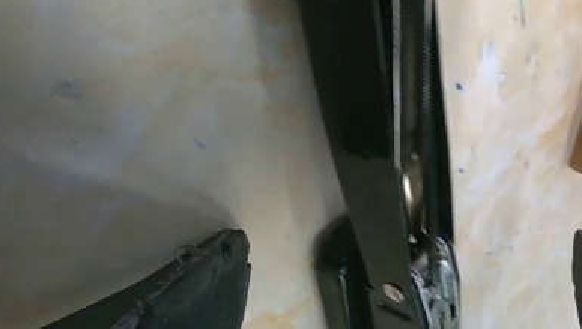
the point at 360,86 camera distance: 12.9 cm.
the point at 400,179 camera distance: 13.9 cm.
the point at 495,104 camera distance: 22.0 cm.
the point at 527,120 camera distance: 24.2 cm.
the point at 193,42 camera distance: 13.0 cm.
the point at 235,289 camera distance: 14.1 cm.
